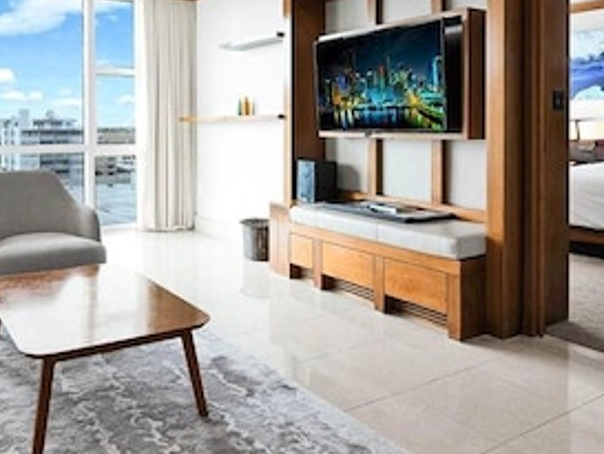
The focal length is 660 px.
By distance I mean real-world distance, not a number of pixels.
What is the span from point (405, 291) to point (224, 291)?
1.22 m

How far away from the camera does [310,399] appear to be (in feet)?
8.90

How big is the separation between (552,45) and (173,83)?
3.92 meters

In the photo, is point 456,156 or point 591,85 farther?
point 591,85

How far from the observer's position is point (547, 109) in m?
3.39

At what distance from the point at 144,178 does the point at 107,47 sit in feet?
4.37

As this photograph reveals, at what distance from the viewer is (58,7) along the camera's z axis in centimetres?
575

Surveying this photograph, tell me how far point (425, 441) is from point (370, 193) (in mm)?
2326

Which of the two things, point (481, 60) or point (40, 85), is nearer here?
point (481, 60)

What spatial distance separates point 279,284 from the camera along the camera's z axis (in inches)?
177

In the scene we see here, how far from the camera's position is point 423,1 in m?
4.02

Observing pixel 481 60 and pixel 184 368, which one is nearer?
pixel 184 368

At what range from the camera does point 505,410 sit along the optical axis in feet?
8.90

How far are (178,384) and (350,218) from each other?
165 centimetres

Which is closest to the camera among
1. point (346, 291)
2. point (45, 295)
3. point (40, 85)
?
point (45, 295)

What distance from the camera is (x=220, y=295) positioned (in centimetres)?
421

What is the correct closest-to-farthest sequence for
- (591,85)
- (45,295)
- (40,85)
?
(45,295) < (40,85) < (591,85)

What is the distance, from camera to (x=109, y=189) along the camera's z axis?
20.8ft

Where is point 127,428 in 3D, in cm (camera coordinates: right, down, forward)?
(-63, 70, 241)

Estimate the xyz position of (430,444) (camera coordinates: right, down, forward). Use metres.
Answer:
(0.42, 0.72, 2.42)

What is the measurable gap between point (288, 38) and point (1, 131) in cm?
279

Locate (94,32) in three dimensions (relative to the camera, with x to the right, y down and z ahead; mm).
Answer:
(-1984, -1850, 5905)

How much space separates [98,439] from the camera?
233 cm
